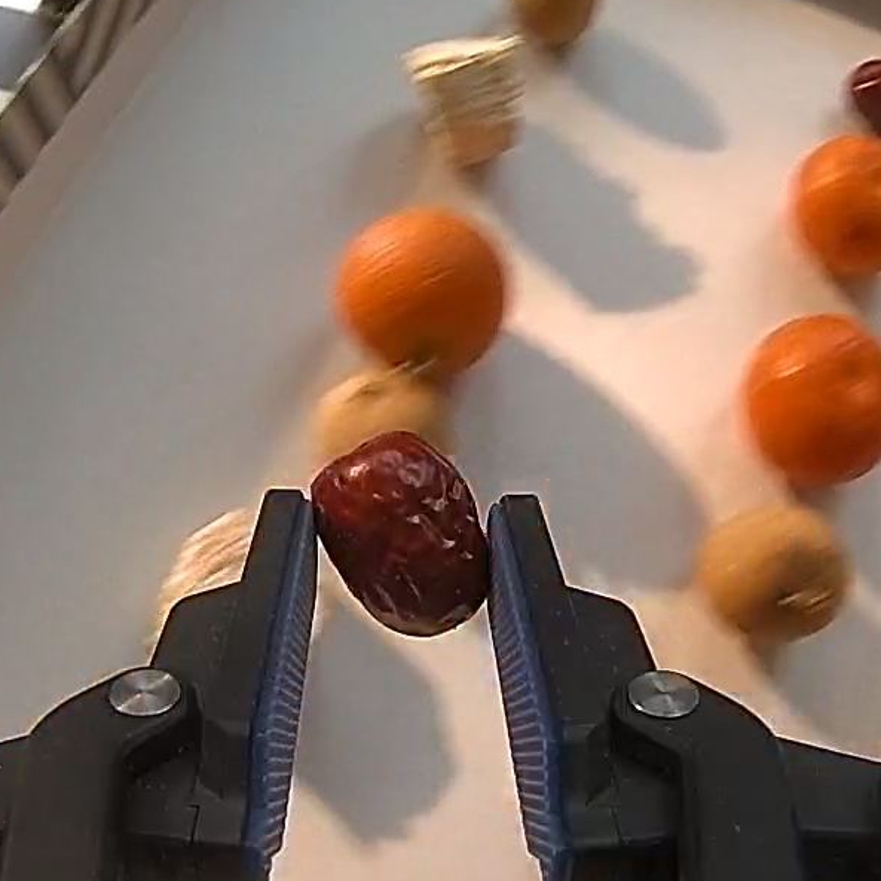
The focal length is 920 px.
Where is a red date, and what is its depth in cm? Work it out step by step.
Pixel: (403, 541)
Edge pixels: (353, 449), (461, 622)
Apparent size = √((461 - 353)² + (622 - 449)²) = 204 px
Actual size ≈ 2.7 cm
Depth = focal length · actual size / apparent size = 920 · 2.7 / 204 = 12.2 cm
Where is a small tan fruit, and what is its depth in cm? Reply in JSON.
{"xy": [774, 568], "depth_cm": 14.4}
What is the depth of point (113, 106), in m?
0.206
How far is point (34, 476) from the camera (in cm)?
17.3
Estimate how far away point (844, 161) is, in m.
0.179
